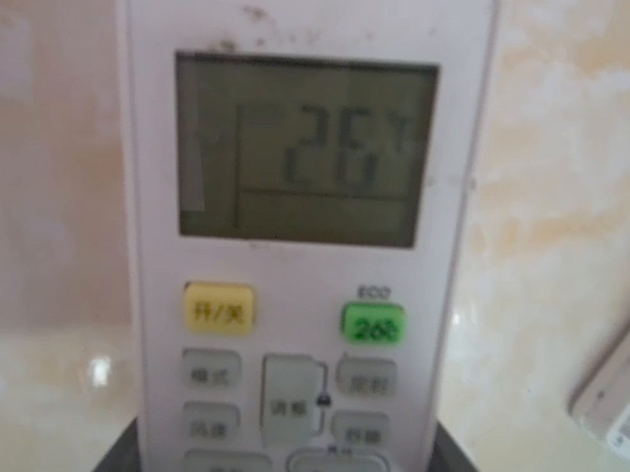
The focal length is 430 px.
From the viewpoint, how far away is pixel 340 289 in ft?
0.232

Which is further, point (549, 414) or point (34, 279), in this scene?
point (549, 414)

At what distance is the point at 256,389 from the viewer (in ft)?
0.249

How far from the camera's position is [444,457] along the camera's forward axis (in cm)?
8.3

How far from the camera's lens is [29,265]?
0.102 meters

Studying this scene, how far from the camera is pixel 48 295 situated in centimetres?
10.6

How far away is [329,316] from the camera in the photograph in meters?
0.072

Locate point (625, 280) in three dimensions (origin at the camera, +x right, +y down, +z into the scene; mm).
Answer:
(110, 14, 164)

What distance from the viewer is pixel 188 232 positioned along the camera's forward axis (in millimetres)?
66

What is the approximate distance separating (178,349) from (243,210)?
0.026m

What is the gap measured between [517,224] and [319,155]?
101 millimetres

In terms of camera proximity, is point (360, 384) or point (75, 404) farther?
point (75, 404)

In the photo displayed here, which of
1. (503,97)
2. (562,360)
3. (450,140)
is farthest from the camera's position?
(562,360)

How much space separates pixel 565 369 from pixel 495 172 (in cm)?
8.2

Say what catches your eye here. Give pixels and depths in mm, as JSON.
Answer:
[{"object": "remote", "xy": [306, 222], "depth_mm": 66}]

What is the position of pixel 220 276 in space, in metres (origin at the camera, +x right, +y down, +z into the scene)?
(-0.016, 0.006, 0.069)

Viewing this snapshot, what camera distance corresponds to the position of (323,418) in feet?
0.257

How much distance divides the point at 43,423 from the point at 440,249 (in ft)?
0.379
